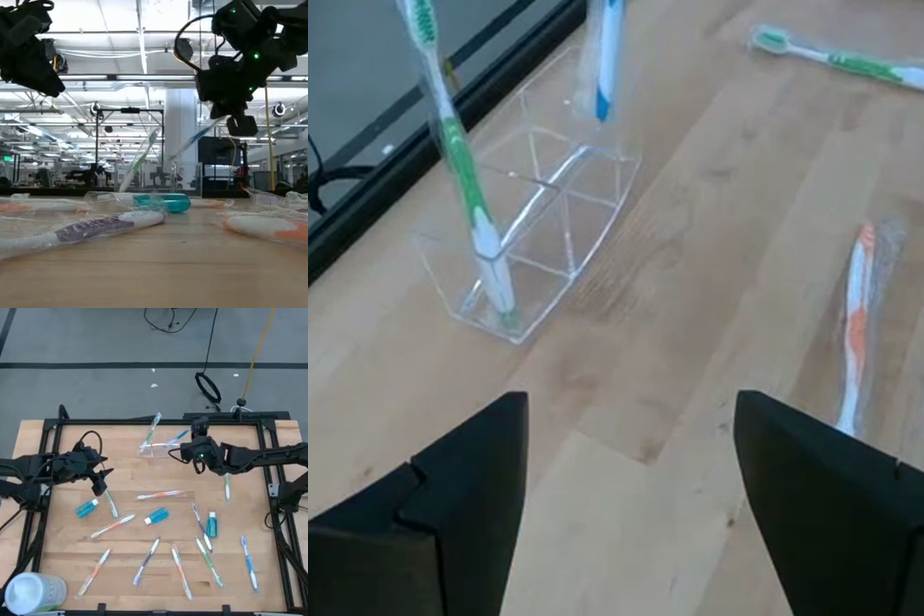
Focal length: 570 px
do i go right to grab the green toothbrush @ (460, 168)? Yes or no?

No

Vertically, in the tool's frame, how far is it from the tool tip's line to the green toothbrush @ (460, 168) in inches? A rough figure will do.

Up 1 in

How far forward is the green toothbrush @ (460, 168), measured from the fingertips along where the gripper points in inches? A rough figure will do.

Roughly 9 in

